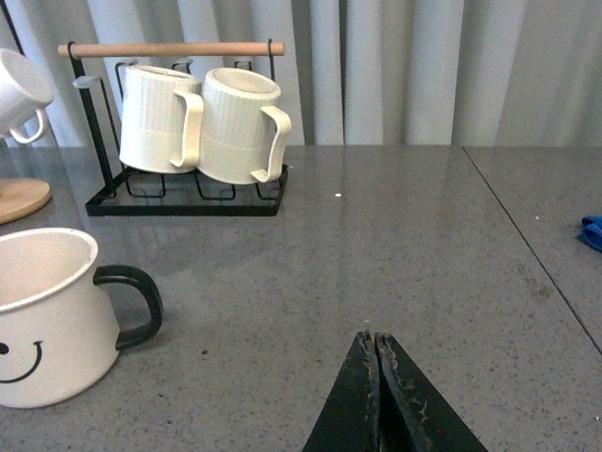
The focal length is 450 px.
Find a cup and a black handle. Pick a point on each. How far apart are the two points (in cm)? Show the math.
Cup: pixel (43, 338), depth ~ 25.9 cm
Black handle: pixel (127, 275), depth ~ 28.9 cm
Difference across the image ~ 5.1 cm
Depth difference = 28.9 - 25.9 = 3.0 cm
Total distance = sqrt(difference across the image**2 + depth difference**2) = sqrt(5.1**2 + 3.0**2) = 5.9 cm
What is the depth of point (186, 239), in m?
0.470
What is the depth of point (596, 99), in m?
0.706
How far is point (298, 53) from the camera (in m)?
0.681
